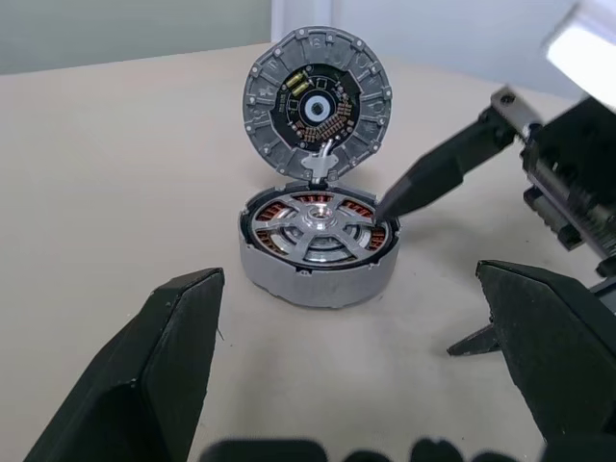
Question: what's the gap in depth from pixel 216,286 to pixel 362,438
Answer: 3.6 cm.

Question: what's the gap in depth from pixel 523,280 to pixel 374,369
Answer: 7.6 cm.

Question: Quick one: depth of the spoked rotor at 319,232?
Answer: 19.3 cm.

Question: what is distance of pixel 376,328 to the camera
Answer: 17.9 cm.

Question: Range to pixel 263,336?
Answer: 17.1 cm.

Question: Distance between the spoked rotor at 319,232 and pixel 362,438 please
Answer: 9.5 cm.

